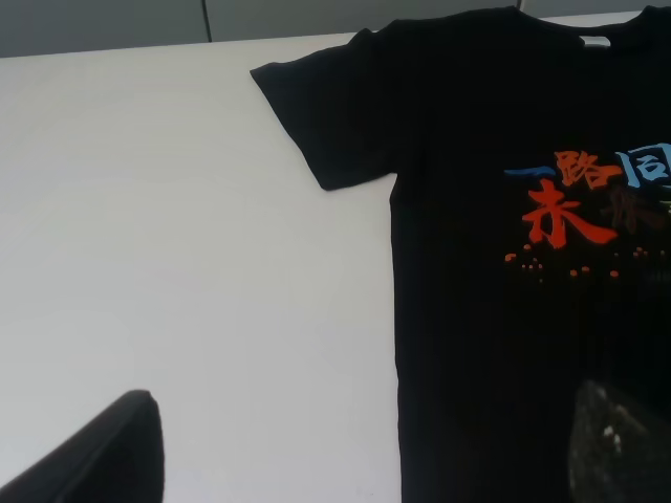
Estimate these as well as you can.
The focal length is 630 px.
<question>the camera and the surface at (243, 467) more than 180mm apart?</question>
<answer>Yes</answer>
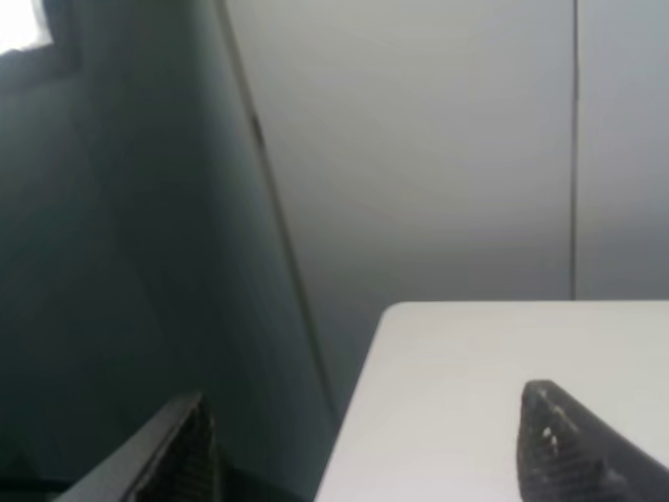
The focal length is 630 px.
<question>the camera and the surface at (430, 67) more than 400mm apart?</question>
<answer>Yes</answer>
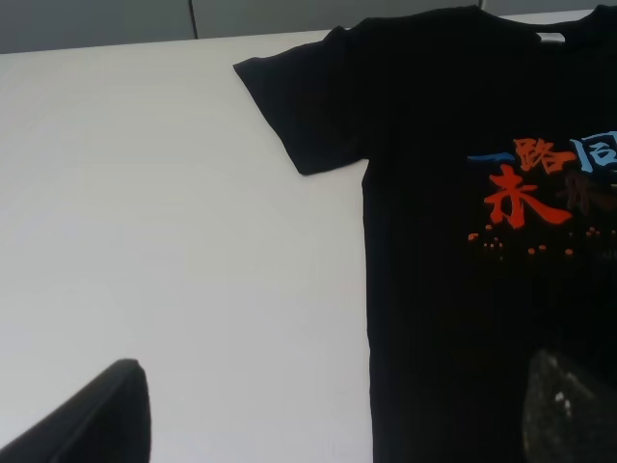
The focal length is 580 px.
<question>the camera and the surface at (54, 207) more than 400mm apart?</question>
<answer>Yes</answer>
